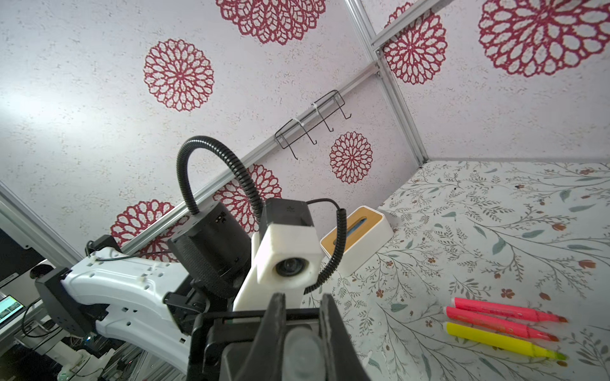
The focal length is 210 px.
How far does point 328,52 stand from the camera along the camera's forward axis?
26.91 inches

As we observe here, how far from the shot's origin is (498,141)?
1.877 ft

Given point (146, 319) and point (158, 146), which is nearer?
point (146, 319)

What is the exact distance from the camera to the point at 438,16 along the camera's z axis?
20.51 inches

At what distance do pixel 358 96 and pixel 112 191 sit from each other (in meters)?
0.771

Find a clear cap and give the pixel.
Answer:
(304,350)

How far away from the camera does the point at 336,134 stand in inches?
28.49

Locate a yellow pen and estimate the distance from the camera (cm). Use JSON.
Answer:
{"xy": [505, 343], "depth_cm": 27.9}

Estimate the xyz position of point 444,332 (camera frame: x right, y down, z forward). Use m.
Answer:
(0.224, 0.219, 0.337)

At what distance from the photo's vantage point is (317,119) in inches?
26.43

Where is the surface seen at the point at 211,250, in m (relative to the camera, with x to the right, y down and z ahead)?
(-0.087, 0.058, 0.200)

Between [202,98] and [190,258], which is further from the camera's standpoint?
[202,98]

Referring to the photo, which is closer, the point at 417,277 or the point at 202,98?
the point at 417,277

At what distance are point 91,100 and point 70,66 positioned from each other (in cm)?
7.6

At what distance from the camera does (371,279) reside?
1.638ft

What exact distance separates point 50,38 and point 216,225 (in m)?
0.659

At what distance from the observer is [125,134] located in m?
0.546

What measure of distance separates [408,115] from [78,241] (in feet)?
3.427

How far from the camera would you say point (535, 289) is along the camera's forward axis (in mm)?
313
